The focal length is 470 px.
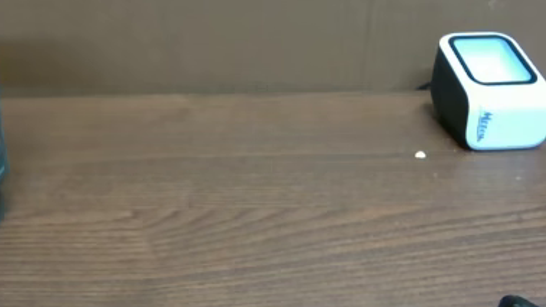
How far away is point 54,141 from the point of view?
0.503 m

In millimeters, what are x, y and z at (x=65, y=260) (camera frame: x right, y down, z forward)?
(-159, 82, 346)

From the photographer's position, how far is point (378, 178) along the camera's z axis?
1.494 ft

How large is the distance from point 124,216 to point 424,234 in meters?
0.250

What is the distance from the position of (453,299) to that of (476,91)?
0.769ft

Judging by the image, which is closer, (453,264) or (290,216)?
(453,264)

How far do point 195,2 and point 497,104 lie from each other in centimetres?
35.8

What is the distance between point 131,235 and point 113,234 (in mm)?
16

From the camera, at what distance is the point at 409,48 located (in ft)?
2.024

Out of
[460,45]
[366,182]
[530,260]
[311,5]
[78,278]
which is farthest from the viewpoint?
[311,5]

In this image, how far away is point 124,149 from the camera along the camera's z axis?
49.3 centimetres

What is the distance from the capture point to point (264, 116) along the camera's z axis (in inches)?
22.33

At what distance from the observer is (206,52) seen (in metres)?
0.604

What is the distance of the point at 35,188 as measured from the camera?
0.428 m

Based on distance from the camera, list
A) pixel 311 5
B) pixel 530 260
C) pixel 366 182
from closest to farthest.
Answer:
pixel 530 260 → pixel 366 182 → pixel 311 5

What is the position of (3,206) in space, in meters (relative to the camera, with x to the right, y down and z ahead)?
(-0.242, 0.048, 0.400)

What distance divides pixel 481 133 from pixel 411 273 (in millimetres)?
205

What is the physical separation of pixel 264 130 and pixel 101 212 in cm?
21.0

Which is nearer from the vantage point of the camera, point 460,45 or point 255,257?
point 255,257

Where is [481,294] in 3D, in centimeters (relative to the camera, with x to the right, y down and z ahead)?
(14.3, 9.7, 33.2)

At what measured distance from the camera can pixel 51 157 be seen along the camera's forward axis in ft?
1.560

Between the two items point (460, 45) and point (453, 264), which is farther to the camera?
point (460, 45)

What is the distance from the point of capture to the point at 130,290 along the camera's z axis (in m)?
0.323
